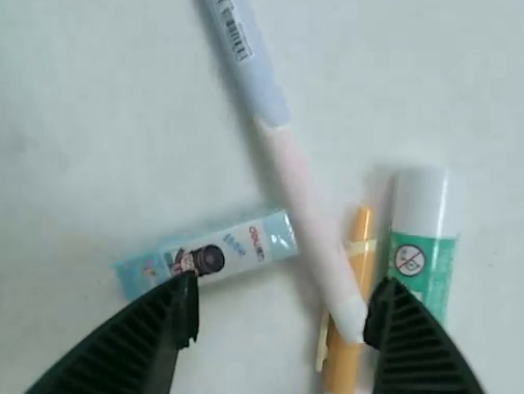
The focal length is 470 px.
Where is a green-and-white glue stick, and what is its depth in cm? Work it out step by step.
Location: (428, 192)
Edge pixels: (389, 240), (454, 247)
Apparent size = √((454 − 389)² + (247 − 240)²) = 65 px
True size ≈ 2.0 cm
Distance = focal length × true size / apparent size = 470 × 2.0 / 65 = 14.5 cm
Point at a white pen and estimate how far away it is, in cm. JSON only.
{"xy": [231, 16], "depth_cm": 15.1}
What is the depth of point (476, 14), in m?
0.151
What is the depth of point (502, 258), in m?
0.160
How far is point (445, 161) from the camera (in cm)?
15.7
